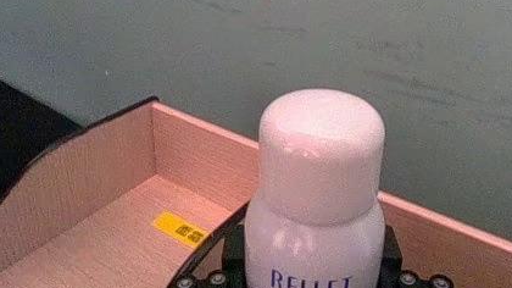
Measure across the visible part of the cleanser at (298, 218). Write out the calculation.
True size ≈ 3.9 cm
Endpoints: (245, 218), (383, 218)
Size in pixels = 383 - 245 = 138 px
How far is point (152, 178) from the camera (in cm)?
32.1
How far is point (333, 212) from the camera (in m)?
0.12
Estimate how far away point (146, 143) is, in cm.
31.0
